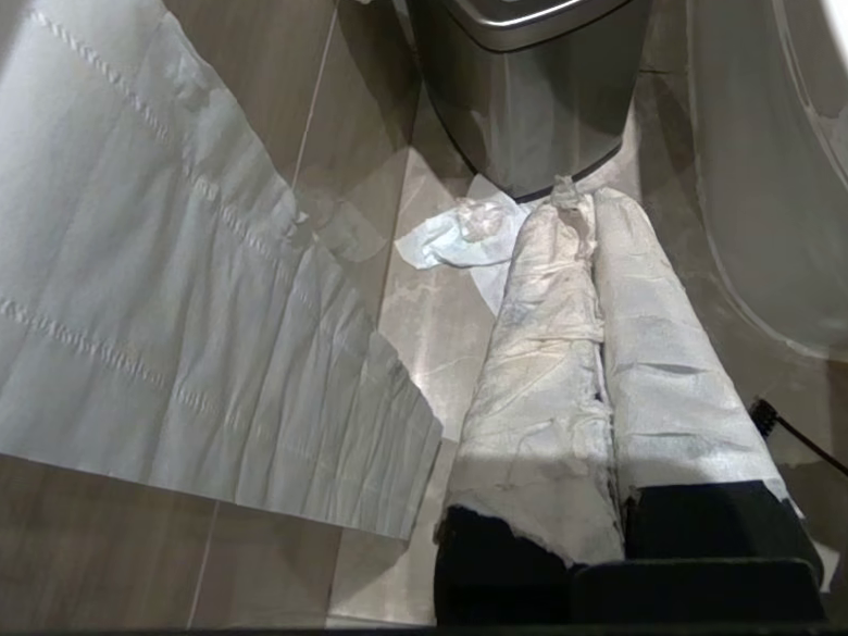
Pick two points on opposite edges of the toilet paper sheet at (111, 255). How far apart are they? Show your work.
Actual span ≈ 10.5 cm
Opposite edges: (68, 466), (162, 6)
Span in the image = √((162 − 68)² + (466 − 6)²) = 470 px
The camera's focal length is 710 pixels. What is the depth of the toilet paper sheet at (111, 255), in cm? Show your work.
Distance = focal length × actual span ÷ span in the image = 710 × 10.5 ÷ 470 = 15.9 cm
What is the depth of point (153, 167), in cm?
17.0
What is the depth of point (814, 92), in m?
0.429
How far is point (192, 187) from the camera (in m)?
0.190
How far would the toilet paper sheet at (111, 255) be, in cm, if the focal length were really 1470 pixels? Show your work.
Distance = focal length × actual span ÷ span in the image = 1470 × 10.5 ÷ 470 = 32.8 cm
